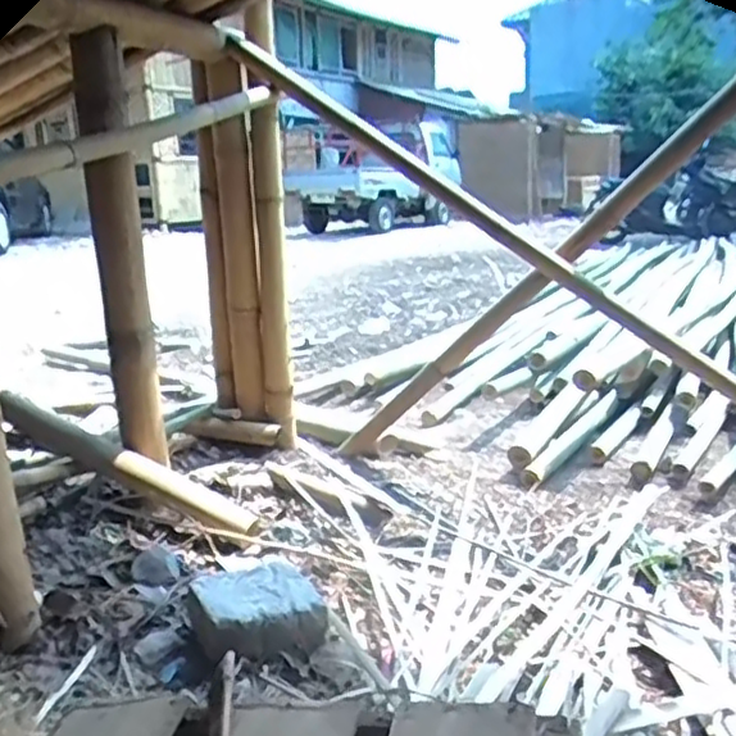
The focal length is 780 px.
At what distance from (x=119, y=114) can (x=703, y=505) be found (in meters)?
1.593

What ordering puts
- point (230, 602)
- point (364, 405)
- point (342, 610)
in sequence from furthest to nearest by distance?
point (364, 405), point (342, 610), point (230, 602)

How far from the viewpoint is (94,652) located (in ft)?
4.229

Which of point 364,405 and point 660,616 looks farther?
point 364,405

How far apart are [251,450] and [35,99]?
108.1cm

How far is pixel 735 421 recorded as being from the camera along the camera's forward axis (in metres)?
2.226

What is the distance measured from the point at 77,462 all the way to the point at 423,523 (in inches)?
31.61

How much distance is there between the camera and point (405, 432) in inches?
91.00

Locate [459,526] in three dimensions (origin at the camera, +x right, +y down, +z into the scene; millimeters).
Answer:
(204, 353, 1729)

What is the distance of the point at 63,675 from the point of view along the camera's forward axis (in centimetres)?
121.9

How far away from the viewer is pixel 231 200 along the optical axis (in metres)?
2.079

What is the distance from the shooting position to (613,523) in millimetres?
1726

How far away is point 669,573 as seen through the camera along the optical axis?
1530 mm

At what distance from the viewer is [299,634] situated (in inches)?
49.51

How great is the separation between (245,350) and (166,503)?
60.7 centimetres

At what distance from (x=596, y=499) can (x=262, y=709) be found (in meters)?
1.520

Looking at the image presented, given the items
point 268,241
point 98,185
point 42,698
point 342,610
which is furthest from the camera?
point 268,241

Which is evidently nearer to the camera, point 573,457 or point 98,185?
point 98,185

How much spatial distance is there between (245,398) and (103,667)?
3.335ft

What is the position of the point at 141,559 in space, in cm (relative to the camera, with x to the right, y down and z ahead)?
(-44.8, 37.9, 153.5)

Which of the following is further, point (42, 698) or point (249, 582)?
point (249, 582)

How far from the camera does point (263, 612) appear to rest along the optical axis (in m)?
1.266

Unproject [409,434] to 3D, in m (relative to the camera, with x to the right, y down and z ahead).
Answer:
(0.124, 0.197, 2.315)
